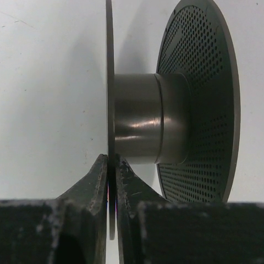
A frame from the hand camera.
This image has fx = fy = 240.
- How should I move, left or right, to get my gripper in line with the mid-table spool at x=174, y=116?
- right
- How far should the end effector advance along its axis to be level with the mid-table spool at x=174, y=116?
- 1.8 inches
